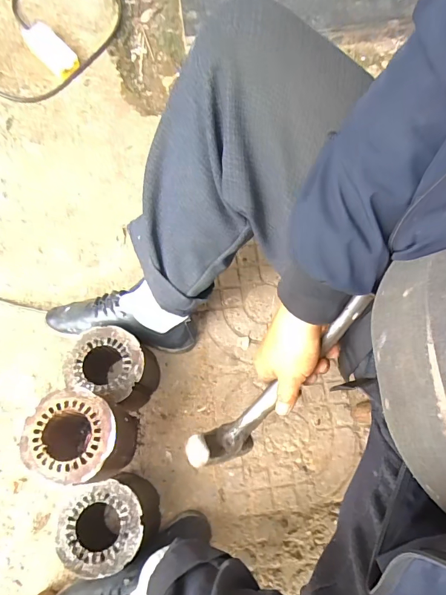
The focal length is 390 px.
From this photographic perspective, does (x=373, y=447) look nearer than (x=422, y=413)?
No

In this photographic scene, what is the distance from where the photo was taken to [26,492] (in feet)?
2.212

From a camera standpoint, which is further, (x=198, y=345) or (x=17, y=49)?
(x=17, y=49)

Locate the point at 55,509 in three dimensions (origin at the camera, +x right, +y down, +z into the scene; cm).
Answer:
(-29.2, 37.2, 65.5)

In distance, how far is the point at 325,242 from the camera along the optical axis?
0.343 m

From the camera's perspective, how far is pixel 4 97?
96.8cm

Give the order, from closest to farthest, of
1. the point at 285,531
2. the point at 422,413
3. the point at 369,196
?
the point at 422,413
the point at 369,196
the point at 285,531

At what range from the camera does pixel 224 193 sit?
1.401ft

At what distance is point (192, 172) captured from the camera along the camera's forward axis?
0.459m

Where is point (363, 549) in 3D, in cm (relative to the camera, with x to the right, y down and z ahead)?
(12.2, 21.9, 31.2)

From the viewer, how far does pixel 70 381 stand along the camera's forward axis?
629 millimetres

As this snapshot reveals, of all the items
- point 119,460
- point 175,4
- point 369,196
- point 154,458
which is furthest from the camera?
point 175,4

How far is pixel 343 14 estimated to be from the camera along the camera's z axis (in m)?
0.930

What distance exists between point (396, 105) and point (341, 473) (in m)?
0.569

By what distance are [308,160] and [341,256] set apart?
0.370 ft

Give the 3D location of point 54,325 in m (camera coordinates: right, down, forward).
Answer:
(-0.302, 0.055, 0.713)

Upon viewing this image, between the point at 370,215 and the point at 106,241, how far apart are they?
0.644 m

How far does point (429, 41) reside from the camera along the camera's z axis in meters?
0.273

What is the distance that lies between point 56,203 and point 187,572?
76.9 centimetres

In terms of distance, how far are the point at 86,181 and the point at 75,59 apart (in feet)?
0.988

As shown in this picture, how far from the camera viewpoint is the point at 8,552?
2.079 ft

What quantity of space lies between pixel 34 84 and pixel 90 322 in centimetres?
65.6

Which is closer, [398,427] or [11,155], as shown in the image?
[398,427]
